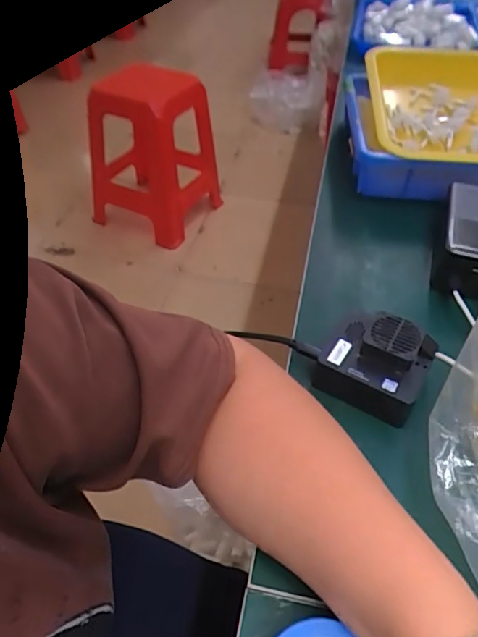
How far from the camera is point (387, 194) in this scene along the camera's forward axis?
599mm

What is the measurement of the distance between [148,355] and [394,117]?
1.651 ft

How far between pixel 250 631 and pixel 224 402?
0.131 m

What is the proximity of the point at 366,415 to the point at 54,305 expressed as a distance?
0.828ft

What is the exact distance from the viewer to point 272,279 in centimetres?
155.9

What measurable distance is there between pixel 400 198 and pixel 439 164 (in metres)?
0.058

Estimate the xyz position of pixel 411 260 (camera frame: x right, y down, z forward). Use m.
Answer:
(0.182, -0.062, 0.519)

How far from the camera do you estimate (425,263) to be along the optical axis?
0.508 m

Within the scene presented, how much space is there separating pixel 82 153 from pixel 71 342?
60.55 inches

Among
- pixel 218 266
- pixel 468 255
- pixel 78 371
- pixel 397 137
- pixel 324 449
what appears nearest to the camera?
pixel 78 371

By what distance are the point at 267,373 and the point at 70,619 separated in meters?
0.180

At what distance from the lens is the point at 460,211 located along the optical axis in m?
0.493

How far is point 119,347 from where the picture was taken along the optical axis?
0.870ft

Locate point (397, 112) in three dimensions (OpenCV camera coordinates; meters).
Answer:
(0.201, -0.261, 0.623)

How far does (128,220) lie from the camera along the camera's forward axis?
1.716 meters

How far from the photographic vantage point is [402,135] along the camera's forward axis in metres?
0.596

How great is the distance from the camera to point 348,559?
23.2 centimetres

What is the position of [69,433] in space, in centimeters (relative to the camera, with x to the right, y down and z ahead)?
(-8.3, 5.7, 24.1)

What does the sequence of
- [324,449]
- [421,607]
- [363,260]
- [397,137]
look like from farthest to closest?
1. [397,137]
2. [363,260]
3. [324,449]
4. [421,607]

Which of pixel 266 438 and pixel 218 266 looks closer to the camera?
pixel 266 438

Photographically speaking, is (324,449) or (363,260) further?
(363,260)

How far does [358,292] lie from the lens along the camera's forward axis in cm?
48.6

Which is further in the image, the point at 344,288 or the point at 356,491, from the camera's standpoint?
the point at 344,288
